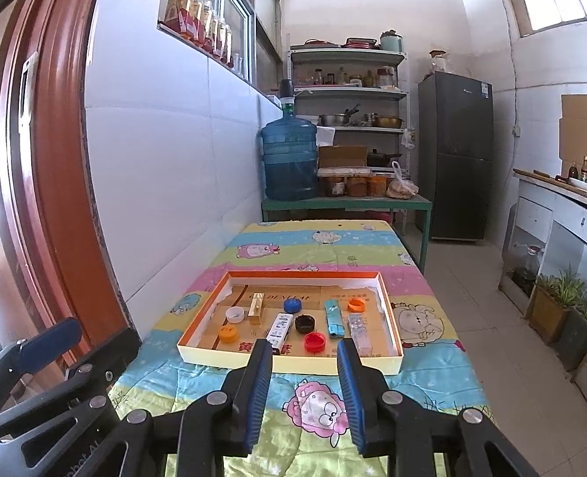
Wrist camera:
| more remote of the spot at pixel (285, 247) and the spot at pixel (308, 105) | spot at pixel (308, 105) |
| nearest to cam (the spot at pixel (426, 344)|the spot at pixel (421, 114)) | spot at pixel (426, 344) |
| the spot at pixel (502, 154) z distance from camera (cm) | 176.4 |
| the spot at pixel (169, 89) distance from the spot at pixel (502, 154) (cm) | 248.4 |
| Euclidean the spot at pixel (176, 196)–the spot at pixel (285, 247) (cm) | 32.6 |
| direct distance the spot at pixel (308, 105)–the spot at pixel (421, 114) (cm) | 101.7 |
